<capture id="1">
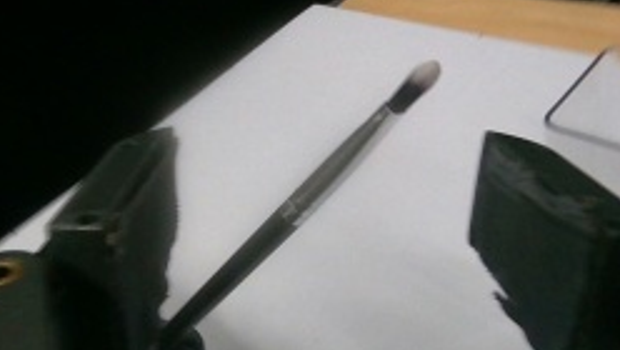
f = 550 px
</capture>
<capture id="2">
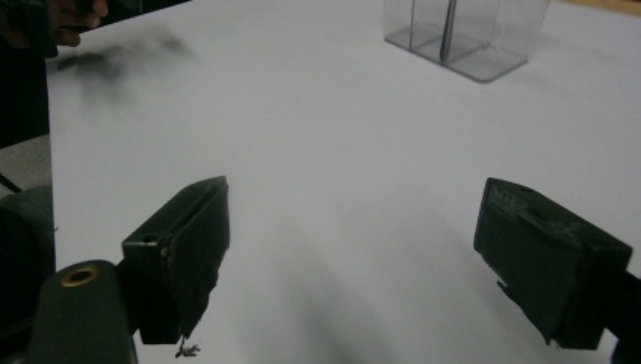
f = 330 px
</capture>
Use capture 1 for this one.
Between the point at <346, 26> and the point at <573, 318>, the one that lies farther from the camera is the point at <346, 26>.
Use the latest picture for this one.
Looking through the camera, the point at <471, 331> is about 5.4 inches away.
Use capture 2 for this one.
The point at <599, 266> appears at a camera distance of 2.4 inches.
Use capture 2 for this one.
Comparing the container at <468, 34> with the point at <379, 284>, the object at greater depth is the container at <468, 34>.
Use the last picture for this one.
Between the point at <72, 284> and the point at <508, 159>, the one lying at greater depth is the point at <508, 159>.
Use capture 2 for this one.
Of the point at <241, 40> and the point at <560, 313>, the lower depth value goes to the point at <560, 313>.
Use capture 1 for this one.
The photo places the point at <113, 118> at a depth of 42.8 inches.
